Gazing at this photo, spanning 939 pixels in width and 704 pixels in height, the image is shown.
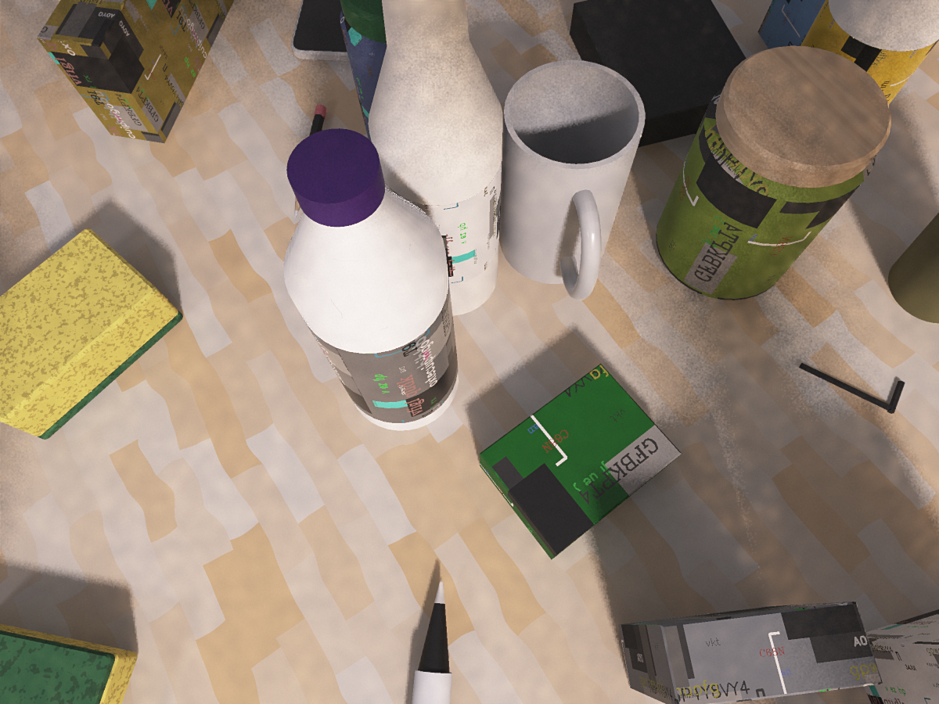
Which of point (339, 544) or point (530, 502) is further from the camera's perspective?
point (339, 544)

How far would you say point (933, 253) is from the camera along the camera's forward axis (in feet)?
1.169

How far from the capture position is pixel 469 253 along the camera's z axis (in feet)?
1.114

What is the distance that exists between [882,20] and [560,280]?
20.7 centimetres

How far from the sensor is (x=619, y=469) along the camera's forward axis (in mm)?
331

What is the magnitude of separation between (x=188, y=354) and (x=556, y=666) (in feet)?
0.909

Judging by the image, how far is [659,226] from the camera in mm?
406

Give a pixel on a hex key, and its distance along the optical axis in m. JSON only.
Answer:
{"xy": [859, 393], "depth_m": 0.372}

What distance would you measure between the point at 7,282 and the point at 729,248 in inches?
17.60

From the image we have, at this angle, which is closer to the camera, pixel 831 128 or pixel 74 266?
pixel 831 128

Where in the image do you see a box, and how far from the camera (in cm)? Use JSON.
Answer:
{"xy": [750, 654], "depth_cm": 24.5}

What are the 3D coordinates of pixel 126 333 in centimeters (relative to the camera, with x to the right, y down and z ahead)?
(-19.9, -1.1, 37.2)

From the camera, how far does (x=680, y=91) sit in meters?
0.431

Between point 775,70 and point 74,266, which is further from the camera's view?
point 74,266

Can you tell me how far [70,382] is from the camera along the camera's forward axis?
36.2cm

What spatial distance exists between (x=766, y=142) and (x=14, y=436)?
0.436 meters

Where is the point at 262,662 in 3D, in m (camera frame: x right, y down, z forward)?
(-0.105, 0.158, 0.327)

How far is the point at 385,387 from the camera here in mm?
305

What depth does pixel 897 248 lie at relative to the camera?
413 mm
